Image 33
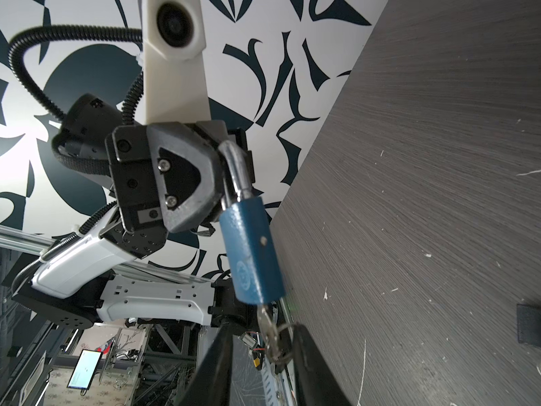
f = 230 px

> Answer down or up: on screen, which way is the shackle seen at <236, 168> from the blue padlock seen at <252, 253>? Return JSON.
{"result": "up"}
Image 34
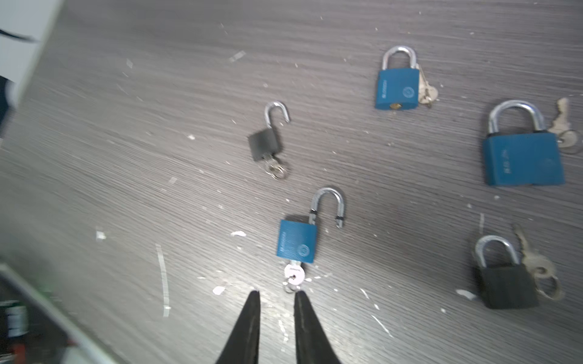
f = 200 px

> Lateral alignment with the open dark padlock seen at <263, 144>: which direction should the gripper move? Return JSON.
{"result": "left"}
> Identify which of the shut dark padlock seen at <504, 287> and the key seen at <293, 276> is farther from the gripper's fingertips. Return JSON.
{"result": "shut dark padlock"}
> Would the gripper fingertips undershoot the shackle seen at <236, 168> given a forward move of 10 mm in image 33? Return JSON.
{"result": true}
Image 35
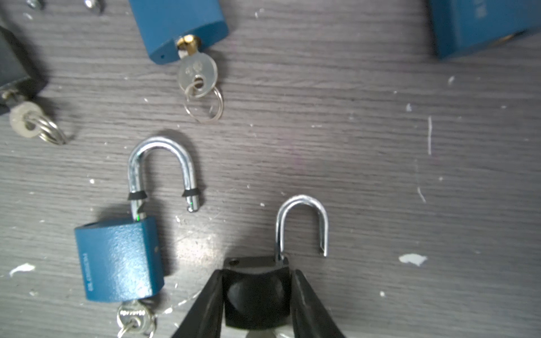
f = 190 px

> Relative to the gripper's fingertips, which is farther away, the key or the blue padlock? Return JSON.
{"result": "blue padlock"}
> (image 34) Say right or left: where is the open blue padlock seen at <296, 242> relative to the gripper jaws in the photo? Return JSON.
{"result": "right"}
